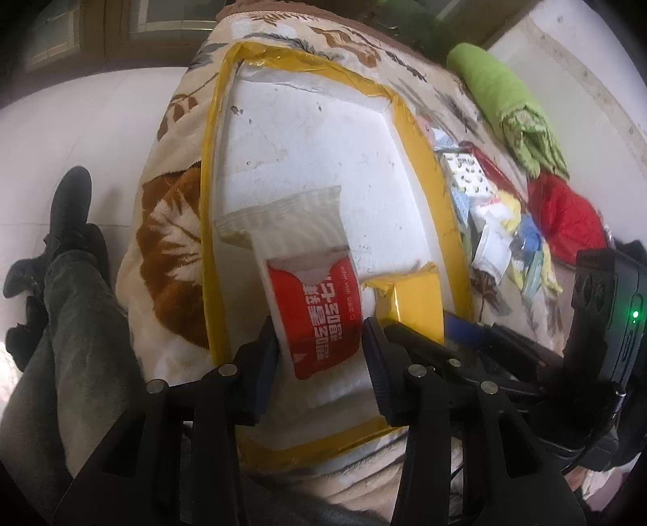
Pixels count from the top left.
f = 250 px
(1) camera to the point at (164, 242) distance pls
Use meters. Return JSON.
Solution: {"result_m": 0.14}
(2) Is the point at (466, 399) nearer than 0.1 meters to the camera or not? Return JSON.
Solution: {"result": true}
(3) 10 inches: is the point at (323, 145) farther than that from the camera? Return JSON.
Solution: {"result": false}
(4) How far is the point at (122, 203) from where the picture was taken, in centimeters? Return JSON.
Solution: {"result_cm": 48}
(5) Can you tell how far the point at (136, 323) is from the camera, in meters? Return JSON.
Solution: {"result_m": 0.13}
